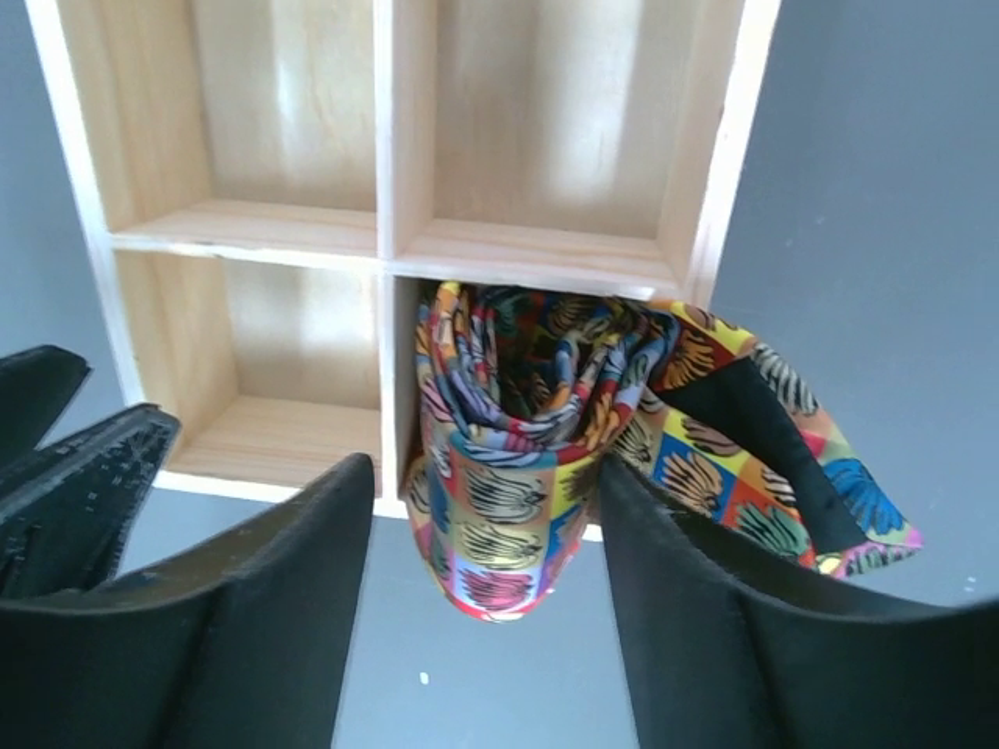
* **fingertip-to-fabric near column 542, row 383 lateral offset:** 0.014m right.
